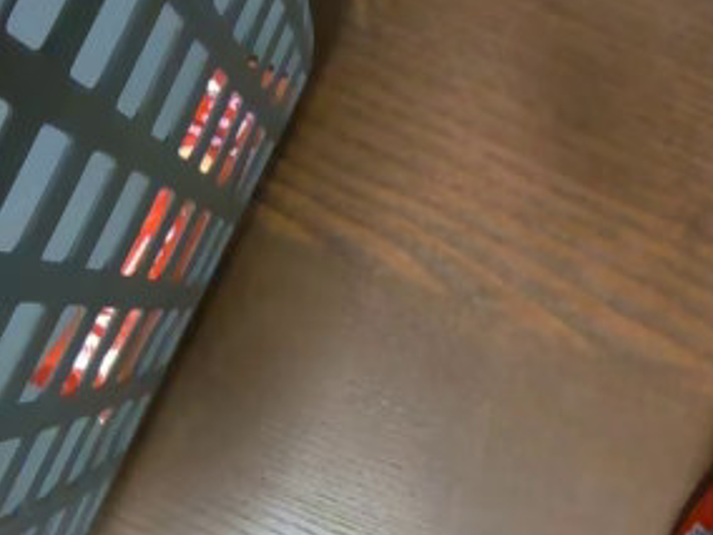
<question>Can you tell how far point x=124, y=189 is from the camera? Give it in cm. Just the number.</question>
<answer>21.4</answer>
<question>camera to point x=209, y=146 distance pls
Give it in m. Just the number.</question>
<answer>0.262</answer>
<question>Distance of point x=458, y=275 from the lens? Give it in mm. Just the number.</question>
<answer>369</answer>
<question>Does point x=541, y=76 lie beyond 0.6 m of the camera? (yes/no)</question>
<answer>No</answer>
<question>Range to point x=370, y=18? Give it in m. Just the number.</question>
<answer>0.387</answer>
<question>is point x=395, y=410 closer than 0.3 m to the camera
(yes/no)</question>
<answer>No</answer>
